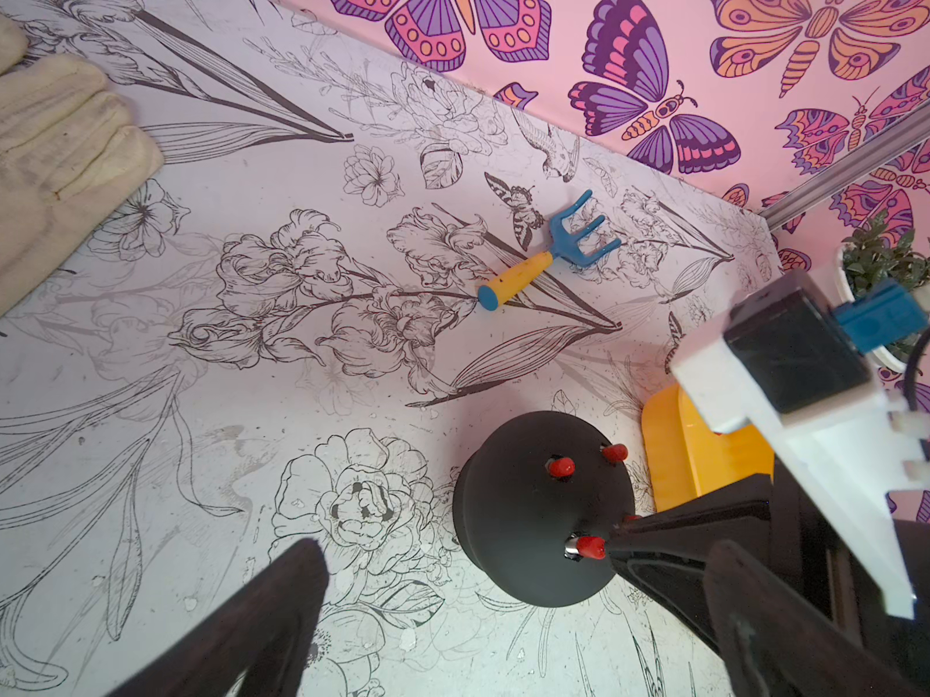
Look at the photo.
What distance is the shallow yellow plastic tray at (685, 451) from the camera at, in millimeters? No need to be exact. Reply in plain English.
From where the picture was taken, the shallow yellow plastic tray at (685, 451) is about 357mm away.
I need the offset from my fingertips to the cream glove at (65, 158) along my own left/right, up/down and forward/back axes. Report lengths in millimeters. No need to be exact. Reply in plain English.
The move that takes the tool tip to the cream glove at (65, 158), in its own frame, is 290mm left, 74mm up and 211mm forward.
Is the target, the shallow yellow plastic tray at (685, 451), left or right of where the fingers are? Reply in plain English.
Relative to the gripper, the shallow yellow plastic tray at (685, 451) is on the right.
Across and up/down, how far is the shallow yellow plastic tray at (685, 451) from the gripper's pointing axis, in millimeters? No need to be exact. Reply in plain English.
The in-plane displacement from the gripper axis to the shallow yellow plastic tray at (685, 451) amounts to 154mm right and 157mm down.
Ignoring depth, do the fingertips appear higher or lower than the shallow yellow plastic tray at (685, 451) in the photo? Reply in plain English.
The fingertips are lower in the photo.
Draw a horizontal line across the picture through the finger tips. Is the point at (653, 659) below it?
Yes.
